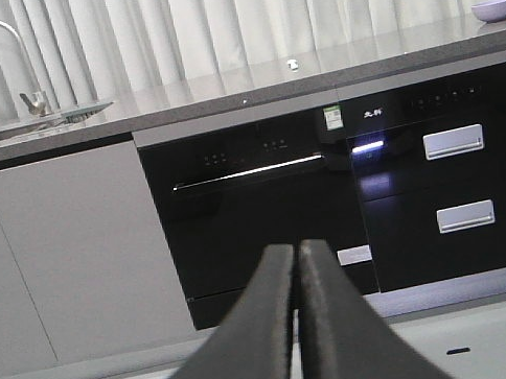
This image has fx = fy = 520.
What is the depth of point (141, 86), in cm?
208.9
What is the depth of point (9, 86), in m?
2.075
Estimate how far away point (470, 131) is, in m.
1.471
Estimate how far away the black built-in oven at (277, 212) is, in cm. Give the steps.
True size ≈ 57.2 cm
Endpoints: (167, 239), (355, 193)
Apparent size = sqrt((355 - 167)^2 + (239 - 193)^2) = 194 px
Depth = focal length * true size / apparent size = 520 * 57.2 / 194 = 153.3 cm
